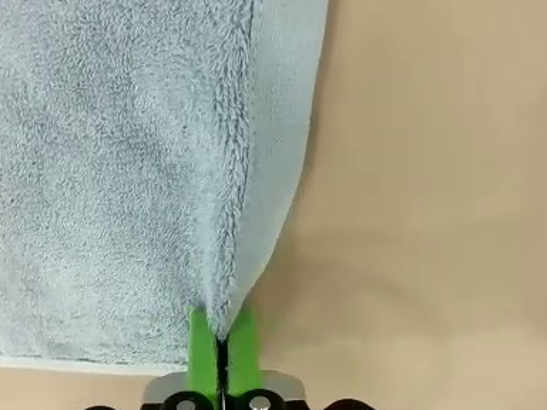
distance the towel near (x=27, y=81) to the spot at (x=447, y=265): 13.3 cm
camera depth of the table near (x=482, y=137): 13.3 cm
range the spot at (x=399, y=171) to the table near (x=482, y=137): 2.5 cm
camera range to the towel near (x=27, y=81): 12.8 cm
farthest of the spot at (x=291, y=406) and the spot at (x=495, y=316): The spot at (x=495, y=316)
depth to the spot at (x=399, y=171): 13.8 cm
